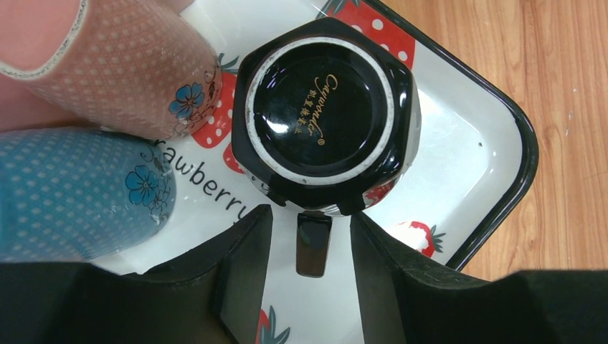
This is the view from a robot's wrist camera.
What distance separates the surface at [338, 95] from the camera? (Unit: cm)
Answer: The camera is 9.8 centimetres from the surface at [338, 95].
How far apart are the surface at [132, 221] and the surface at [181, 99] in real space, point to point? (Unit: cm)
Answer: It comes to 7.7 centimetres.
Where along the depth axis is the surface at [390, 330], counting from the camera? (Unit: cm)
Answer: Approximately 7.0 centimetres.
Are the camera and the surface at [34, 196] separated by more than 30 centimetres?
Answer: no
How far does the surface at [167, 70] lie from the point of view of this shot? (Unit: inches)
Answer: 6.1 inches, roughly.
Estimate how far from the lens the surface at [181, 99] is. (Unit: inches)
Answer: Approximately 6.9 inches.
